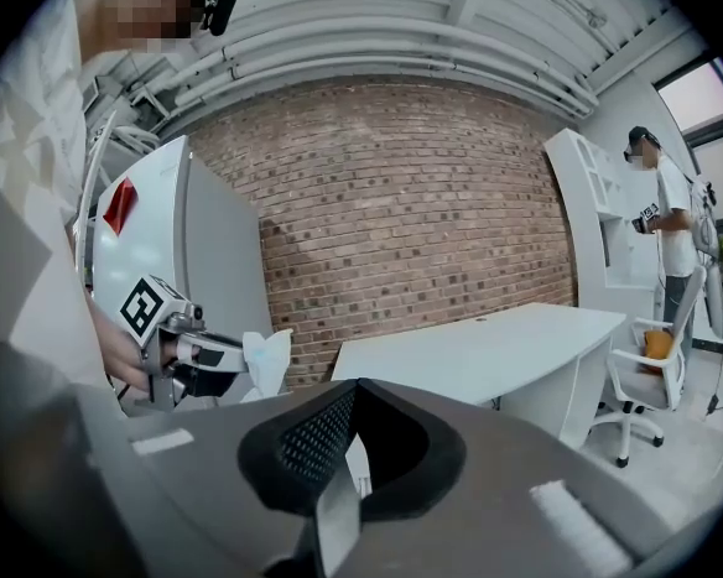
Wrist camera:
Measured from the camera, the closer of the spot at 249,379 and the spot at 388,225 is the spot at 249,379.
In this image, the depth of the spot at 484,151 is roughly 93.6 centimetres.
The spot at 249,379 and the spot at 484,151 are 176.3 centimetres apart.
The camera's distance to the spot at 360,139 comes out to 92.1 centimetres.
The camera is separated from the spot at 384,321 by 95.0 centimetres.
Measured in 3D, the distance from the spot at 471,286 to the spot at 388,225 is 56.9 centimetres.
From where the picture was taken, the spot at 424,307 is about 95.2 centimetres away.
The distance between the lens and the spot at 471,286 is 95.5 centimetres.
